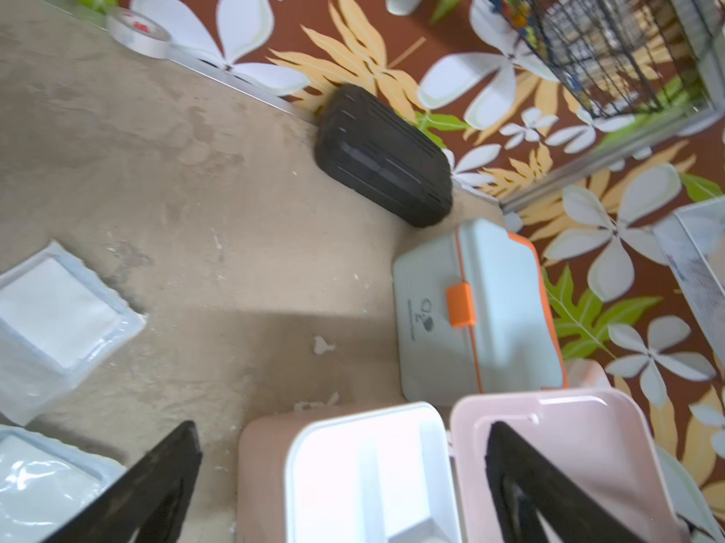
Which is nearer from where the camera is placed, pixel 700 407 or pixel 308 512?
pixel 308 512

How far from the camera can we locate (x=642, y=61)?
1.648 feet

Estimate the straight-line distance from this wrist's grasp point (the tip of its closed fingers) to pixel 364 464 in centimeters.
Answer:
18.5

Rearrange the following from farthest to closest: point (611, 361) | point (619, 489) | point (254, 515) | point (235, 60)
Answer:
point (611, 361), point (235, 60), point (619, 489), point (254, 515)

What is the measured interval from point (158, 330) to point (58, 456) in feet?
0.348

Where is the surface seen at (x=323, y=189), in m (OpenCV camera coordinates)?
(-0.060, -0.115, 0.455)

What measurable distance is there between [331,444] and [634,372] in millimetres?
666

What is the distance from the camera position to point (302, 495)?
8.28 inches

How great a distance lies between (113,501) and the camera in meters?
0.062

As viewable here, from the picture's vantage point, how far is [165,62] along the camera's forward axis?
1.176 feet

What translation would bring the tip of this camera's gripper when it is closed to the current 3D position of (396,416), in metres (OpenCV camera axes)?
(0.034, 0.067, 0.171)

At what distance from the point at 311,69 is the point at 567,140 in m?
0.543

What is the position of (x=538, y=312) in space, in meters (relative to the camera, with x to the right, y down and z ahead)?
(0.227, 0.049, 0.411)

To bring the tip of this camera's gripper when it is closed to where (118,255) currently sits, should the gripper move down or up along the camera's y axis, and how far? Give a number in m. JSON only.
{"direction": "up", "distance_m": 0.064}

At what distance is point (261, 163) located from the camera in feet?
1.316

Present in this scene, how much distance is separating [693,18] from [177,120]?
0.675 meters

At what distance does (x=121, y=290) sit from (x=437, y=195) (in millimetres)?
444

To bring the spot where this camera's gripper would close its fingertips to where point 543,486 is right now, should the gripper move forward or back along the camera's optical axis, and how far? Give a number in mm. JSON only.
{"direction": "back", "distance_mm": 22}

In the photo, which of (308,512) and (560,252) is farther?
(560,252)

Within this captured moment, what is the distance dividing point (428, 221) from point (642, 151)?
496 mm

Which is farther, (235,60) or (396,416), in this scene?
(235,60)

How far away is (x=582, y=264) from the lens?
0.711m

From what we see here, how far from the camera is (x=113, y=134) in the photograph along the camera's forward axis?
0.301 metres

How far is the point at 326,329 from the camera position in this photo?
392mm

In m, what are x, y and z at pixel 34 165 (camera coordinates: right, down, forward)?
(-0.296, -0.089, 0.255)

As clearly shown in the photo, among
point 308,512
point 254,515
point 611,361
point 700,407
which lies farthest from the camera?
point 611,361

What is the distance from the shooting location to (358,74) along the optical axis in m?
0.466
